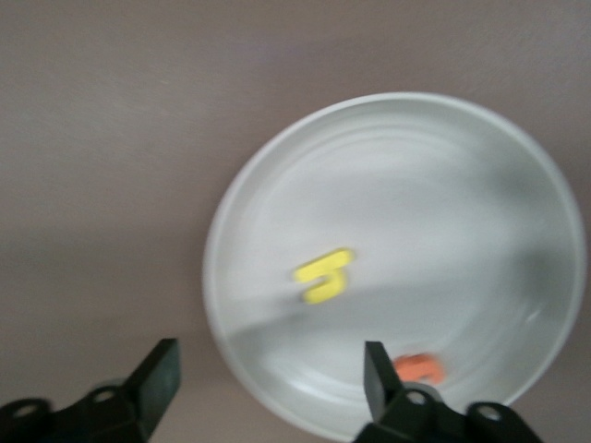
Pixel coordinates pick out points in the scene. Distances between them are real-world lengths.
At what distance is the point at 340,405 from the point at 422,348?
0.203 feet

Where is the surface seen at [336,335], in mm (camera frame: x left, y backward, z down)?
(-23, -216, 68)

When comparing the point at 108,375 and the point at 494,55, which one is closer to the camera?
the point at 494,55

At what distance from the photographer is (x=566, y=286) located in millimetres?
188

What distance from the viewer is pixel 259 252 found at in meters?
0.203

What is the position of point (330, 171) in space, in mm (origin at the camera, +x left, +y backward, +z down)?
(-17, -194, -28)

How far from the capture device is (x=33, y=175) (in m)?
0.210

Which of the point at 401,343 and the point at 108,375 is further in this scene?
the point at 108,375

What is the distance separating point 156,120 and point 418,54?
0.483ft

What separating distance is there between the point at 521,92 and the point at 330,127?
0.105 m

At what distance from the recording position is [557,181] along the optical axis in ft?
0.570

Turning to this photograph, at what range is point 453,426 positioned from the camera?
101mm

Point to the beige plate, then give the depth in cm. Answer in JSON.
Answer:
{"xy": [277, 185], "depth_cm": 19.3}

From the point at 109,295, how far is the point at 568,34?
29.7 centimetres

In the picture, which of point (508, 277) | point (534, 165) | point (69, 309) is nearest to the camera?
point (534, 165)

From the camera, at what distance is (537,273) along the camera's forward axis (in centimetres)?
19.5

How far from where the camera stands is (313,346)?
0.217 meters

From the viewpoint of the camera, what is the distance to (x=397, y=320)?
0.699ft
